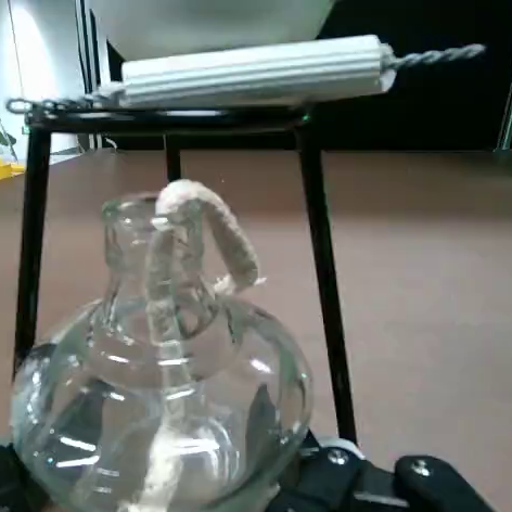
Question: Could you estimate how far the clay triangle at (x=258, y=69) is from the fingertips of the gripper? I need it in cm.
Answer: 11.6 centimetres

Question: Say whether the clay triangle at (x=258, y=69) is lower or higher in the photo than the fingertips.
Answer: higher

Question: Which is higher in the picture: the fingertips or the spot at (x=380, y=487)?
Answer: the fingertips

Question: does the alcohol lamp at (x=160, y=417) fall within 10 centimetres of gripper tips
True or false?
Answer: true

